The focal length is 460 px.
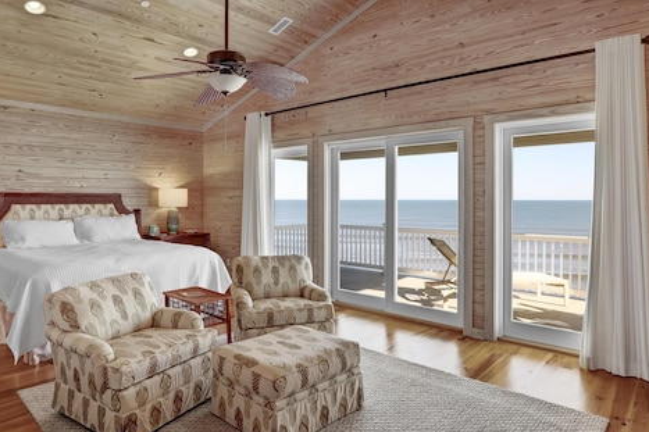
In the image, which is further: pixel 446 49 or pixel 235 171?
pixel 235 171

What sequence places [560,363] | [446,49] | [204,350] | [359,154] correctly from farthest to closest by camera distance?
[359,154]
[446,49]
[560,363]
[204,350]

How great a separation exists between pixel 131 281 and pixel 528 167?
349 cm

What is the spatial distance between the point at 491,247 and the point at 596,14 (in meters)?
2.07

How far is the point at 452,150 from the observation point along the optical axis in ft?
15.6

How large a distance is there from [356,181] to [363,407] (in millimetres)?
3014

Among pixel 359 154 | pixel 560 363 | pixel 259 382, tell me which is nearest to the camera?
pixel 259 382

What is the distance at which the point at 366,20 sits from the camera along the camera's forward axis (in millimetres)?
5152

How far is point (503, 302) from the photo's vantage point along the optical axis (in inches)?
175

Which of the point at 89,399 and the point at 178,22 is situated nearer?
the point at 89,399

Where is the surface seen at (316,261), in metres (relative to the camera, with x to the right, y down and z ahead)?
(-0.12, 0.56, 5.74)

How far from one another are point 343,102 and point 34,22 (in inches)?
128

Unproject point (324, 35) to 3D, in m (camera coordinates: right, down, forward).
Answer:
(-0.01, -2.20, 5.52)

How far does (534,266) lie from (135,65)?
474 cm

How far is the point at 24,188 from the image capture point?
5.35 metres

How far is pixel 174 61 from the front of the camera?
5.16 m

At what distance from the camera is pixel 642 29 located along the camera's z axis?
3.58m

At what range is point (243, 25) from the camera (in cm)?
486

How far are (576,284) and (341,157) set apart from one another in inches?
108

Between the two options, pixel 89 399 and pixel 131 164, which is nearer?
pixel 89 399

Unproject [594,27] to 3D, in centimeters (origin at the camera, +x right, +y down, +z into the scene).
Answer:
(212, -150, 377)

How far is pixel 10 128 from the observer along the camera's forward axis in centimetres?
519

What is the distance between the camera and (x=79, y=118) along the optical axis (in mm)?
5787
